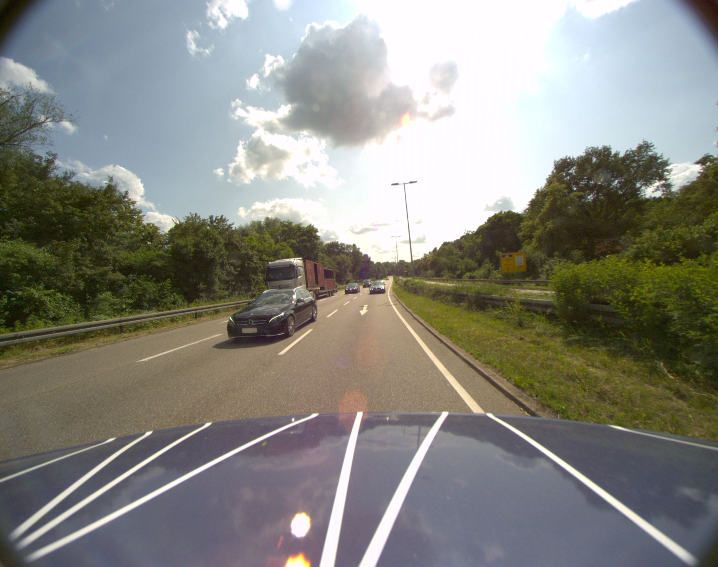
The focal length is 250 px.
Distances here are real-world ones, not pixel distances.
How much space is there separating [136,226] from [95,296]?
14.7 m

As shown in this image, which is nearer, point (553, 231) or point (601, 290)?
point (601, 290)

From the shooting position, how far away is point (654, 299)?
3.34 m

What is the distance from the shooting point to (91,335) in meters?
8.49

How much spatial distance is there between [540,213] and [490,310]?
39103mm

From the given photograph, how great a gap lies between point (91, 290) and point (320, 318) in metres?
11.3

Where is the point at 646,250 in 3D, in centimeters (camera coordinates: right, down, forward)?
(1937, -245, 1708)

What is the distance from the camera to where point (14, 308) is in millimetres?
9314

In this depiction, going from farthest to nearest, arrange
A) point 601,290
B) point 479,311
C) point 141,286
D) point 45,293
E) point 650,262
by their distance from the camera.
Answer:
point 650,262
point 141,286
point 45,293
point 479,311
point 601,290

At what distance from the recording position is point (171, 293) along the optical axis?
1585 centimetres

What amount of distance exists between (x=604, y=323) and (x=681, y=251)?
1917cm

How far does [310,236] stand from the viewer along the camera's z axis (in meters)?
49.0

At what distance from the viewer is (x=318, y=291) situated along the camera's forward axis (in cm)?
2562

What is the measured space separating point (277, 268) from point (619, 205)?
42.5 metres

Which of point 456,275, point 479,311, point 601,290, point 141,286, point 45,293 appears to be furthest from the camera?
point 456,275

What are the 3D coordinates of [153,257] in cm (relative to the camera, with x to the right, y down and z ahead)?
(-1317, -183, 1602)

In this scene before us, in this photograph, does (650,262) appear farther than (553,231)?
No

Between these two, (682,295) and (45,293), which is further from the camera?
(45,293)

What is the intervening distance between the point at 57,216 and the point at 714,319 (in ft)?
74.9

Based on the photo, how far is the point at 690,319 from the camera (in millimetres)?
3112

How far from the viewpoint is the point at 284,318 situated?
743 cm

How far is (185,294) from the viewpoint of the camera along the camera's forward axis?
18702 mm

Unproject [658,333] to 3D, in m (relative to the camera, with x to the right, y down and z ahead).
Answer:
(4.13, 0.65, 3.49)
